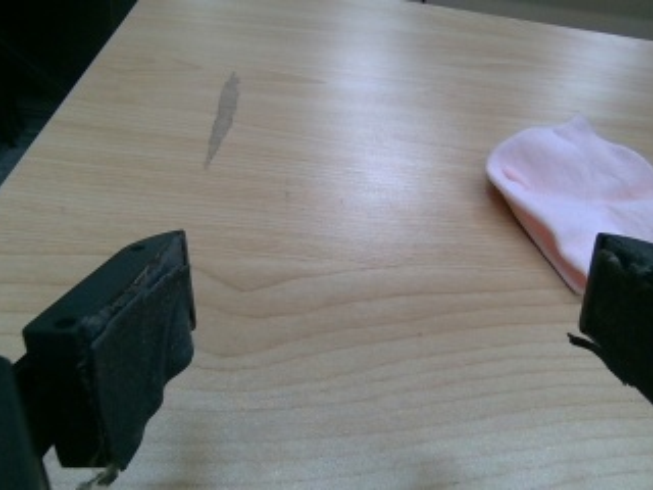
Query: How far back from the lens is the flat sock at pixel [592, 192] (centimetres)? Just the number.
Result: 19.8
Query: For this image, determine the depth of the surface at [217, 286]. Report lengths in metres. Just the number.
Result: 0.144
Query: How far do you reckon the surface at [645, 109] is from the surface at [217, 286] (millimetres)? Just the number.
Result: 340
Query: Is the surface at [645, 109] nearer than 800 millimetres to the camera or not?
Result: yes
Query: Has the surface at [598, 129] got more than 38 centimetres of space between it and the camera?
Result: no
